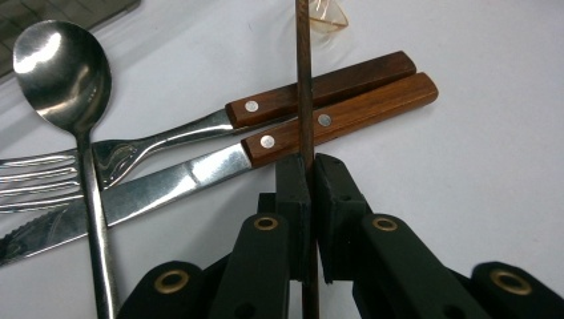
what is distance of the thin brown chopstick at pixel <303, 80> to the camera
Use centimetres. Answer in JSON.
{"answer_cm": 12.0}
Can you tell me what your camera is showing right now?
My black gripper is holding a thin brown stick upright in front of a white surface, where a metal spoon lies across a fork and a knife with wooden handles.
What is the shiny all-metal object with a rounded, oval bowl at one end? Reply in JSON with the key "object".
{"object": "spoon"}
